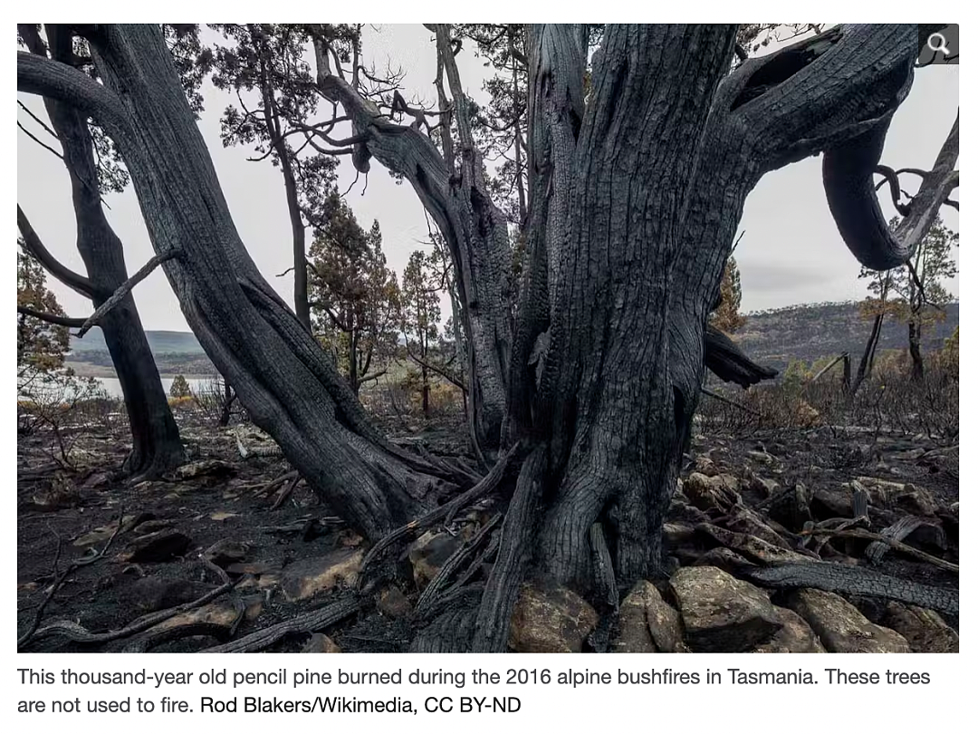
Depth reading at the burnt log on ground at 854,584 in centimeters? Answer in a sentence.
Its depth is about 165 centimeters.
